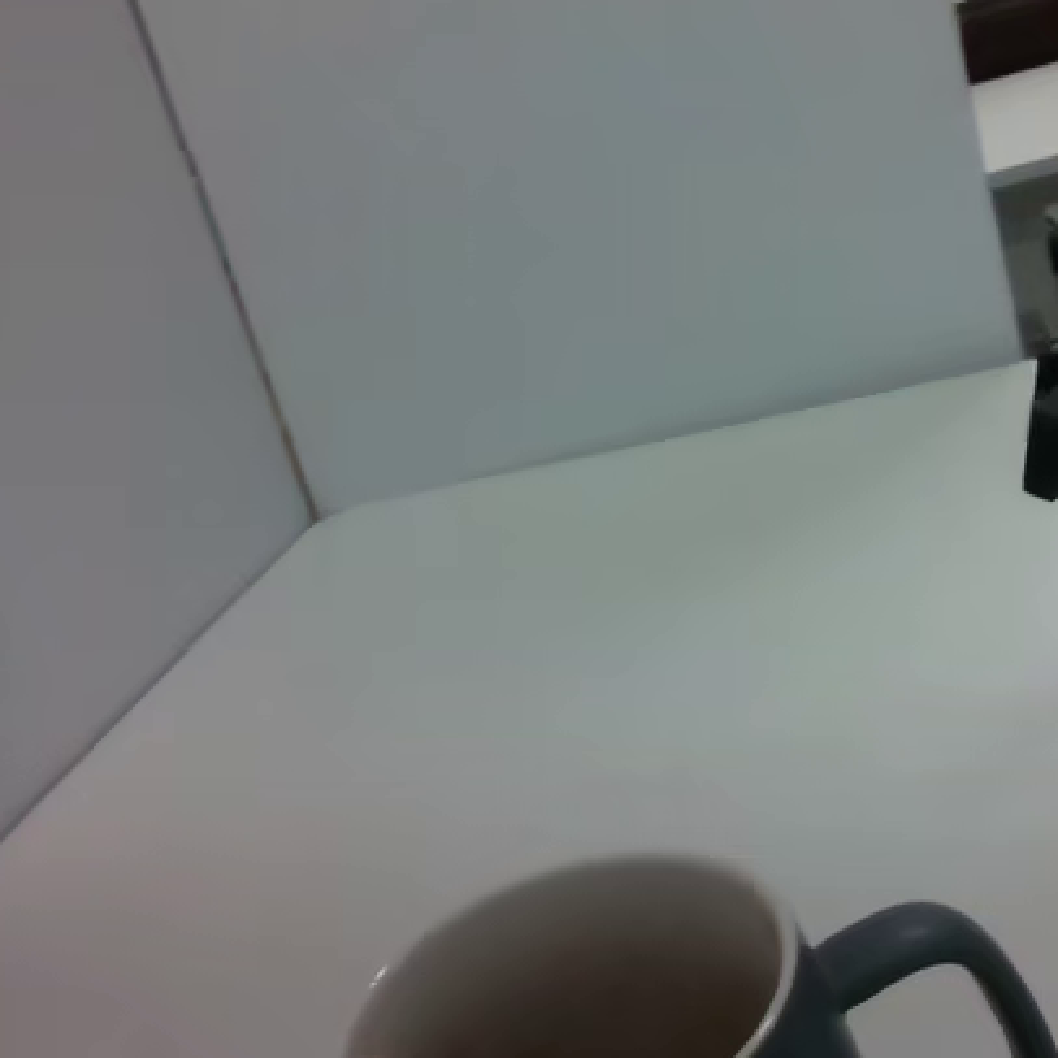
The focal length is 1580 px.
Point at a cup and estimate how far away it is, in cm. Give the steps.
Location: (625, 960)
Opposite edges: (396, 961), (1009, 961)
Span in pixels = 1009 - 396 = 613 px
Real span ~ 10.6 cm
Distance from the camera = focal length * real span / span in pixels = 1580 * 10.6 / 613 = 27.3 cm
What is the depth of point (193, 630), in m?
0.748
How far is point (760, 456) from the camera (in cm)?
76.2
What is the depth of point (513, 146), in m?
0.792
